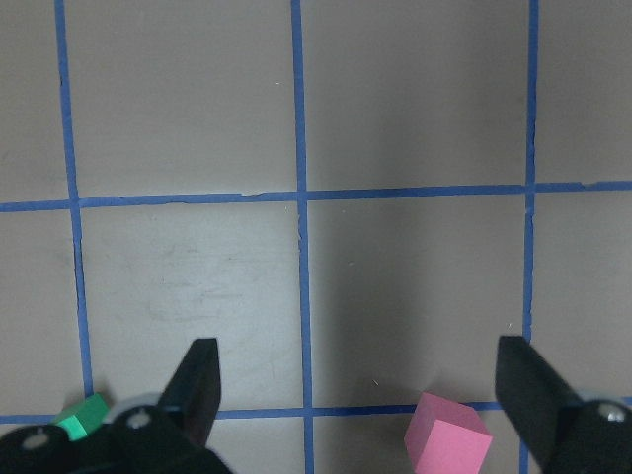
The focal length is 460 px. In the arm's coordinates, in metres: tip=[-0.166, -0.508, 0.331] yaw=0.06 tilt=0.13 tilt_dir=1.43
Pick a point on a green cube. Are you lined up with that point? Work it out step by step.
Green cube: at (82, 424)
Where the gripper would land: (334, 248)
Error right in the image: about -0.250 m
Error up in the image: about -0.165 m
Image right, in the arm's axes = (cos(yaw), sin(yaw)) = (cos(0.06), sin(0.06)) = (0.998, 0.060)
Image up, in the arm's axes = (-sin(yaw), cos(yaw)) = (-0.060, 0.998)
Move = error right * image right + error up * image up = -0.250 * (0.998, 0.060) + (-0.165) * (-0.060, 0.998) = (-0.240, -0.180) m
New position = tip + move = (-0.166, -0.508) + (-0.240, -0.180) = (-0.406, -0.688) m
Length of the move = sqrt((-0.240)^2 + (-0.180)^2) = 0.300 m
Lined up (within 0.02 m)? 0.300 >= 0.02, so no
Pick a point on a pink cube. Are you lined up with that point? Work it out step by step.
Pink cube: at (447, 444)
Where the gripper would land: (334, 248)
Error right in the image: about 0.106 m
Error up in the image: about -0.186 m
Image right, in the arm's axes = (cos(yaw), sin(yaw)) = (cos(0.06), sin(0.06)) = (0.998, 0.060)
Image up, in the arm's axes = (-sin(yaw), cos(yaw)) = (-0.060, 0.998)
Move = error right * image right + error up * image up = 0.106 * (0.998, 0.060) + (-0.186) * (-0.060, 0.998) = (0.117, -0.179) m
New position = tip + move = (-0.166, -0.508) + (0.117, -0.179) = (-0.049, -0.687) m
Length of the move = sqrt(0.117^2 + (-0.179)^2) = 0.214 m
Lined up (within 0.02 m)? 0.214 >= 0.02, so no
